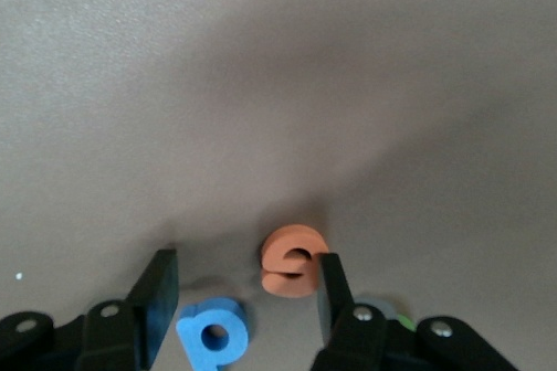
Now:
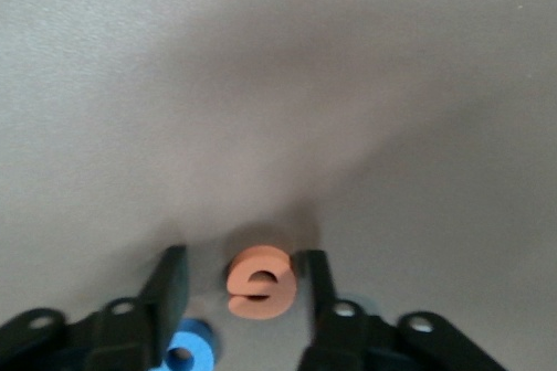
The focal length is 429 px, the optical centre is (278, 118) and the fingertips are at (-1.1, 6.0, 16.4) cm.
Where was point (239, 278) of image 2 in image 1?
[274, 255]
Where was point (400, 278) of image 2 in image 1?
[422, 276]
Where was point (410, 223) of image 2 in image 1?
[430, 221]
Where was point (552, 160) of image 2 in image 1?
out of view
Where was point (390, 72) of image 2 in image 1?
[404, 72]
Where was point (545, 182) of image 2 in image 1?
out of view
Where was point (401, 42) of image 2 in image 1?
[414, 43]
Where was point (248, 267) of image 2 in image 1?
[283, 244]
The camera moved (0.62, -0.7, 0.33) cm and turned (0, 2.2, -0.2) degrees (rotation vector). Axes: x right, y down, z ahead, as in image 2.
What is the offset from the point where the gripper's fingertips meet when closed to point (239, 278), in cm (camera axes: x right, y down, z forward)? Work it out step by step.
Same point in image 1: (274, 255)
Lens distortion: small
Without the rotation = (274, 255) rotated by (0, -2.2, 0.2) degrees = (257, 255)
Parallax in y = 255 - 278 = -23 px
Pixels from centre = 255 - 118 = 137 px
Depth = (focal length * move down - pixels from centre * move ahead) / parallax = (429 * (-0.7) - 137 * 0.33) / (-23) = (-300.3 - 45.21) / (-23) = -345.51 / (-23) = 15.0 cm
Right of the camera = (x - centre x) * depth / focal length = (239 - 278) * 15.0 / 429 = -1.4 cm
Down from the camera = (y - centre y) * depth / focal length = (278 - 118) * 15.0 / 429 = 5.6 cm
From the fingertips = (right, down, depth) - fingertips = (-1.4, 5.6, 15.0) - (-1.1, 6.0, 16.4) = (-0.3, -0.4, -1.4) cm
Is that point where the fingertips would close? yes
